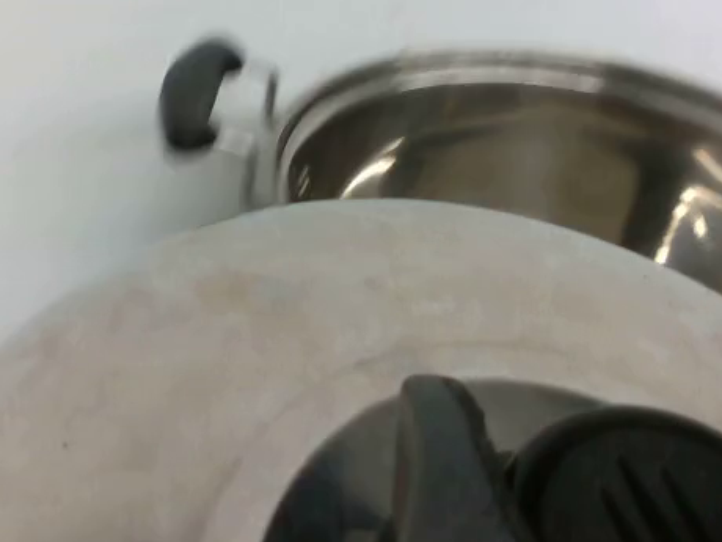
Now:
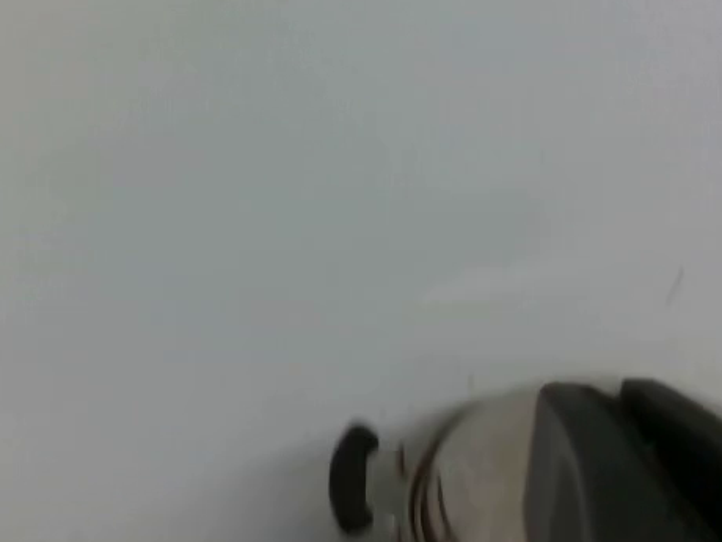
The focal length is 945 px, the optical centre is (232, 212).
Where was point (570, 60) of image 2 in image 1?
out of view
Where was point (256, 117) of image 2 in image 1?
out of view
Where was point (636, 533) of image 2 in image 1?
on the gripper
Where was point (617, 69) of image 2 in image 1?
out of view
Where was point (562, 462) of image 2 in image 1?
on the gripper
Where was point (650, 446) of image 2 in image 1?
on the gripper
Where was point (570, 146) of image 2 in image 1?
out of view
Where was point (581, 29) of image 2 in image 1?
out of view
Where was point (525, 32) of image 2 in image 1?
out of view
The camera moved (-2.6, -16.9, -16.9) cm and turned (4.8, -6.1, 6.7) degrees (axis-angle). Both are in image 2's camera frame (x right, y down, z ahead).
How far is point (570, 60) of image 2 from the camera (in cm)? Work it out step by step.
In image 1: out of view, so can't triangulate
Depth by eye ≈ 51.1 cm
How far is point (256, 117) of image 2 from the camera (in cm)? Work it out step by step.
In image 1: out of view, so can't triangulate
Depth by eye ≈ 49.3 cm
